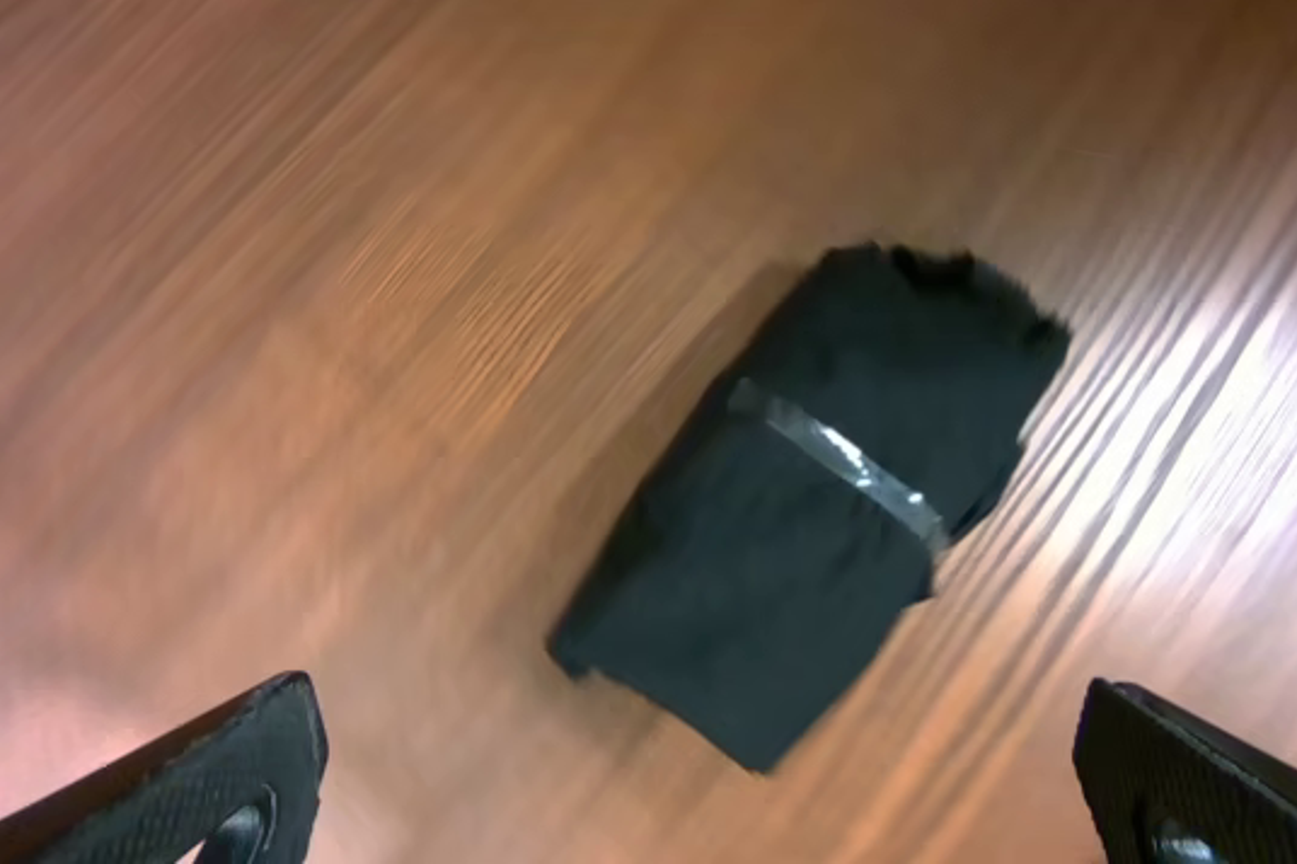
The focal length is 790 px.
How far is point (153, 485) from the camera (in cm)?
32.0
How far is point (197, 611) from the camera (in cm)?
31.7
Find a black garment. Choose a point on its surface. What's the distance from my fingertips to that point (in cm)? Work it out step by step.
Where the fingertips would meet: pixel (717, 713), depth: about 9.5 cm
Black garment: pixel (756, 582), depth: about 28.9 cm
Forward = object depth - fingertip depth = 28.9 - 9.5 = 19.4 cm
Right of the fingertips: about 1.4 cm
Down from the fingertips: about 2.3 cm
Straight-line distance = sqrt(forward^2 + right^2 + down^2) = sqrt(19.4^2 + 1.4^2 + 2.3^2) = 19.6 cm
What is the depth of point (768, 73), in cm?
36.7
